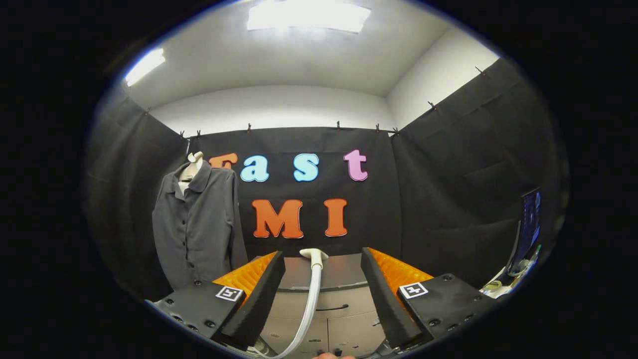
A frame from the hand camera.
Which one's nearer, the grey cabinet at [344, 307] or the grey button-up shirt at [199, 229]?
grey cabinet

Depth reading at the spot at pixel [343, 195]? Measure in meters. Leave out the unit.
1.34

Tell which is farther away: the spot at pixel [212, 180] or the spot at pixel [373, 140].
spot at pixel [373, 140]

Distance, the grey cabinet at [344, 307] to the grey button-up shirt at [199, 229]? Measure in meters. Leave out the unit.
0.58

